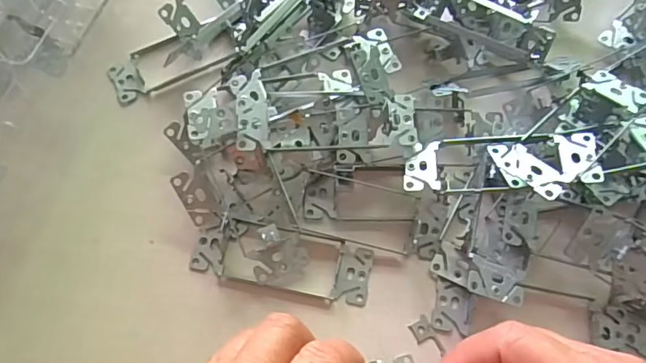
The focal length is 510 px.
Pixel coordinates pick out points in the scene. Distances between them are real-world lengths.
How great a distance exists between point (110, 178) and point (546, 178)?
26.4cm

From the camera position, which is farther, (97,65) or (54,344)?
(97,65)

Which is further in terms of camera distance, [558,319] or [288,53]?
[288,53]

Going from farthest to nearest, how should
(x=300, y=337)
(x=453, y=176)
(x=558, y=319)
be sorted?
(x=453, y=176) > (x=558, y=319) > (x=300, y=337)

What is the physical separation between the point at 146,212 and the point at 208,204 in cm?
4.7

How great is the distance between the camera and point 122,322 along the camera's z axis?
0.977 ft

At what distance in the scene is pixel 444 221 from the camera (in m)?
0.307

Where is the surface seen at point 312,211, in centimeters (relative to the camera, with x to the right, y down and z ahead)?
(-0.7, 1.9, 31.6)

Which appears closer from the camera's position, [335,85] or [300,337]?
[300,337]

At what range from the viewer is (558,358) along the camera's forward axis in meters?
0.210

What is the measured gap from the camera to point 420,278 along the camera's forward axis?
0.987ft

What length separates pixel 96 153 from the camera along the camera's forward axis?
0.340 metres

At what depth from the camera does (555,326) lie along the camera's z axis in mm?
290

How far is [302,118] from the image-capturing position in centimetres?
30.3

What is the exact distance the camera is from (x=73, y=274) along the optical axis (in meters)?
0.312

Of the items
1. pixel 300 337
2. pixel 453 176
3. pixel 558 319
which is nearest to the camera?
pixel 300 337

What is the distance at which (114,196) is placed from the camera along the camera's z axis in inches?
12.90

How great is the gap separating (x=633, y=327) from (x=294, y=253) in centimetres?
19.5

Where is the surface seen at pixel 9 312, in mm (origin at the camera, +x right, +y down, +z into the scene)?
(-185, 77, 301)

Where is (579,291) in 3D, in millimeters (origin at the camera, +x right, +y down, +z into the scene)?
(148, 63, 295)

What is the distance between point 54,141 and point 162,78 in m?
0.082

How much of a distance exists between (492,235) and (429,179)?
0.048 metres

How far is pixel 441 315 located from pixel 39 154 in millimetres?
272
